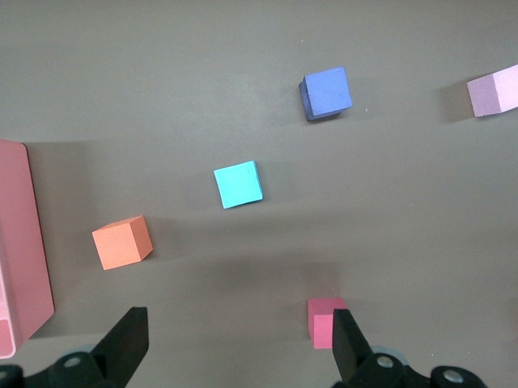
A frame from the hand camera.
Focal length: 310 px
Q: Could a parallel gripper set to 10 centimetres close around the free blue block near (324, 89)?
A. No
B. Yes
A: B
